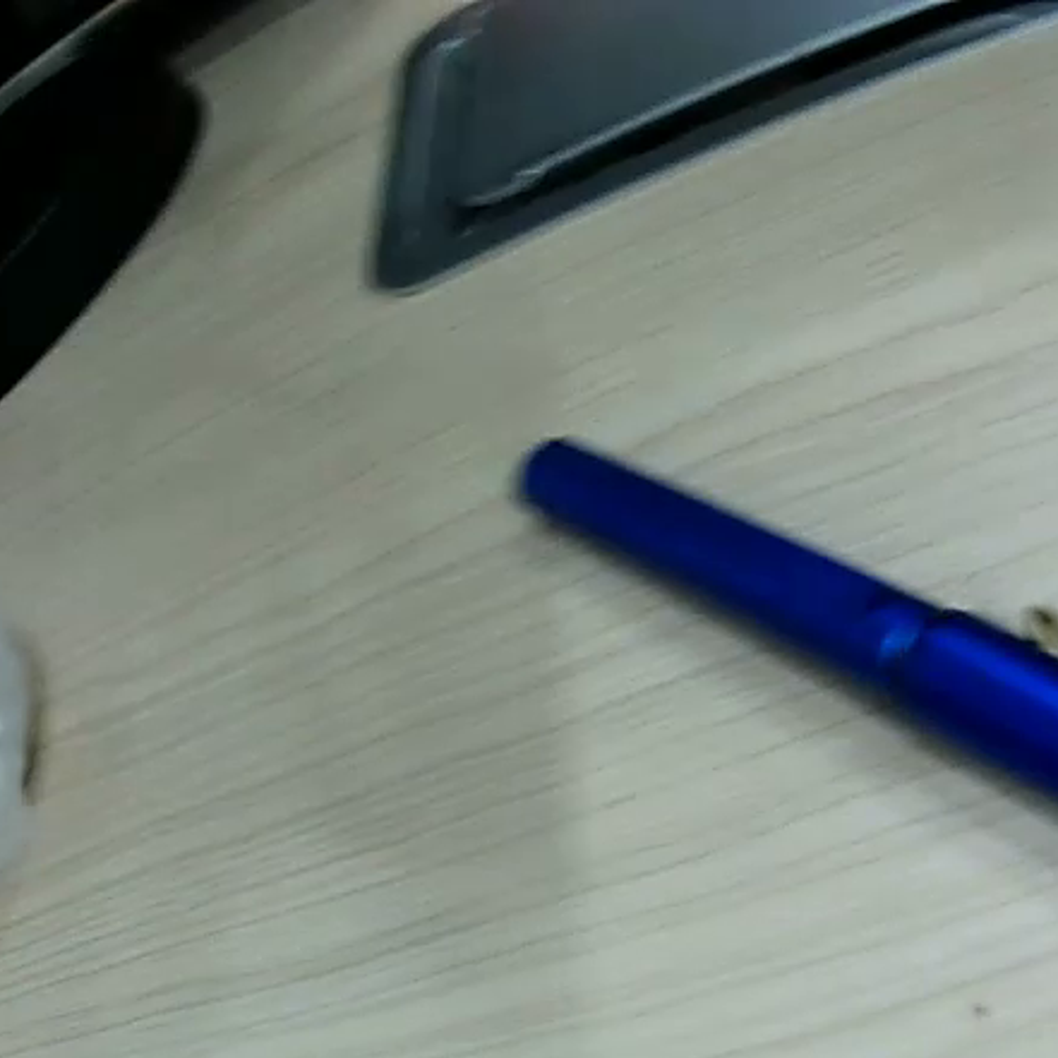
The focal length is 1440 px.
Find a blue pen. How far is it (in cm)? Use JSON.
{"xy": [1042, 718], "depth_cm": 14.3}
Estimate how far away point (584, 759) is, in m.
0.179
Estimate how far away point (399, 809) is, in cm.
19.1
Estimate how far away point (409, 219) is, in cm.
27.6
